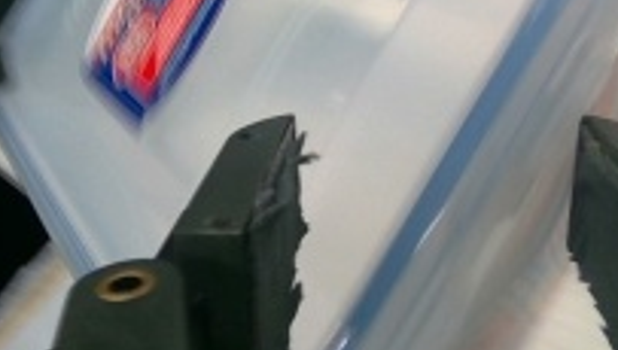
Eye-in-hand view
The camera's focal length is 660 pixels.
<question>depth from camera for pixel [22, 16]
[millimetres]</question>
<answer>255 millimetres</answer>
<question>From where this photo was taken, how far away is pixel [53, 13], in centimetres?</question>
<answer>25.1 centimetres</answer>
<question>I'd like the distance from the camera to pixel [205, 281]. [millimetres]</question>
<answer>83 millimetres</answer>
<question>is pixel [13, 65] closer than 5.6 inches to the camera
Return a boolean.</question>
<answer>false</answer>
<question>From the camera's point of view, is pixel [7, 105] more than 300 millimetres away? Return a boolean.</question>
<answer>false</answer>
